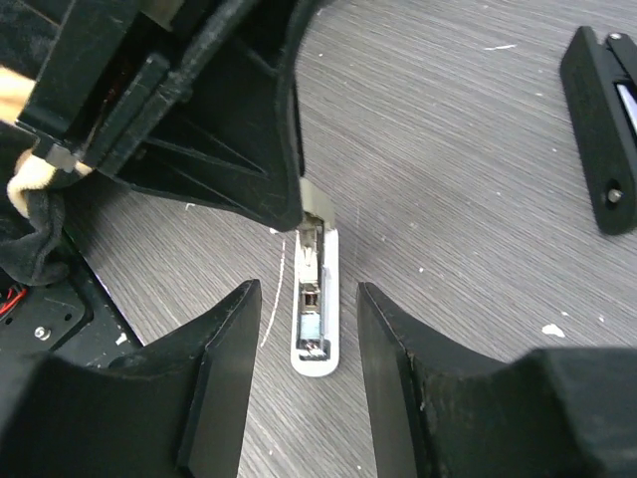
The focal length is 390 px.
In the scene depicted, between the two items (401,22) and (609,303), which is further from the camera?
(401,22)

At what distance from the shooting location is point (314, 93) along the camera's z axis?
35.6cm

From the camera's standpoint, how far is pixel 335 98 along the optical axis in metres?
0.35

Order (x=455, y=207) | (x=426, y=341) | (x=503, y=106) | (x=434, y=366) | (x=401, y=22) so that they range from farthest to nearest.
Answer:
(x=401, y=22) > (x=503, y=106) > (x=455, y=207) > (x=426, y=341) > (x=434, y=366)

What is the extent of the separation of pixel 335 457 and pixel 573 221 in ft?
0.69

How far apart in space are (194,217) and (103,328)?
4.34 inches

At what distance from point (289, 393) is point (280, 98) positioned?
0.19m

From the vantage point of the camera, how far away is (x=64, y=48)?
8.5 centimetres

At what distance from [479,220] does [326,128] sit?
0.15 m

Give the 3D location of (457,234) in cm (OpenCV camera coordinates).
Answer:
(9.8, -0.6, 26.5)

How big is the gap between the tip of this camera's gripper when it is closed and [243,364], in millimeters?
43

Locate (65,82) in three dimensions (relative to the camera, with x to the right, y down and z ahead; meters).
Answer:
(-0.059, -0.038, 0.092)

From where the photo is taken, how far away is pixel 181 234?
0.32 meters

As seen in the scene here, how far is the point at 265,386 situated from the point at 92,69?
8.23 inches

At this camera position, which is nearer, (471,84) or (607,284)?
(607,284)

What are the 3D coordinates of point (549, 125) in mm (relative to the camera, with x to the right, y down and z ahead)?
(174, -86, 285)

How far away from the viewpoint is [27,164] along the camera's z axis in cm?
27.3

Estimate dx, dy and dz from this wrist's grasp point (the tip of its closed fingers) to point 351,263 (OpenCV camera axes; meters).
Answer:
(0.029, -0.004, 0.125)

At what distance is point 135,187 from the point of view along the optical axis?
0.420ft

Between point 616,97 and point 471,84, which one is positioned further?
point 471,84

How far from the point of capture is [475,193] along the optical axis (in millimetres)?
275

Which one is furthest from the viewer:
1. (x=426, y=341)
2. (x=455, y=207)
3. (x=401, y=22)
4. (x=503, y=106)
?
(x=401, y=22)

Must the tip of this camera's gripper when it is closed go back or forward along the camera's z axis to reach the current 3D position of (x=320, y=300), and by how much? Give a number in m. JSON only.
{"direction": "forward", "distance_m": 0.094}

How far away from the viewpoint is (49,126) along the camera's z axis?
3.92 inches

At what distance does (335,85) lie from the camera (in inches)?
13.95

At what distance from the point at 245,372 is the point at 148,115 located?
0.255 feet

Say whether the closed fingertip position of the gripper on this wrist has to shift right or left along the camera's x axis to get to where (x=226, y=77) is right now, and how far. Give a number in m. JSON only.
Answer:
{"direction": "left", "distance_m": 0.022}
